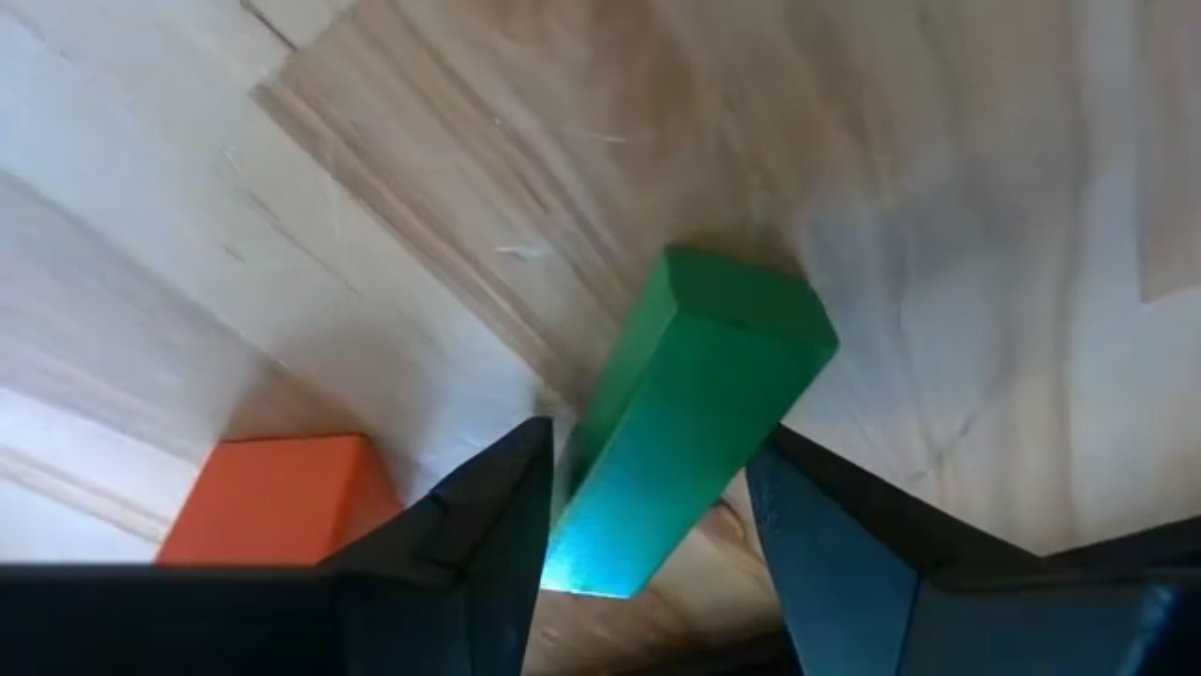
> I need the width of the green block located at (727, 344). Tell me briefly.
My estimate is 2.6cm.
> Compare the depth of the green block located at (727, 344) and the wood block located at (289, 496). Which is farther? Tell me briefly.
The wood block is farther.
